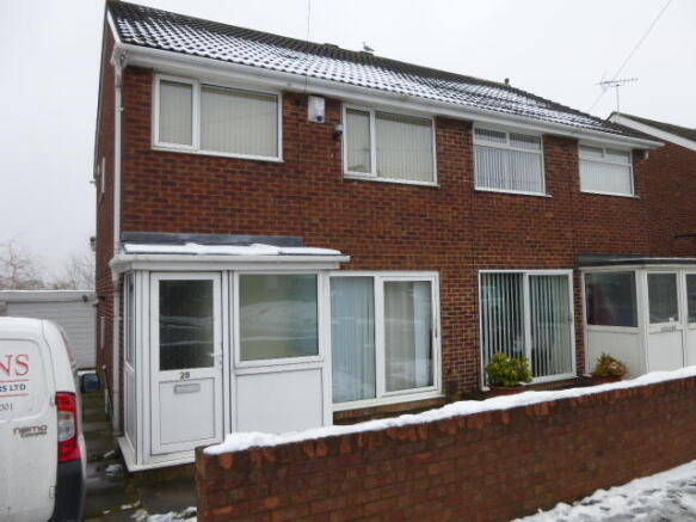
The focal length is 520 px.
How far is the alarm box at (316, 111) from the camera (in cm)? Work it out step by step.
Edge pixels: (316, 96), (316, 122)
Physical size ≈ 39.1 cm
Size in the image = 122 - 96 = 26 px
Distance = focal length * physical size / size in the image = 520 * 39.1 / 26 = 782.0 cm
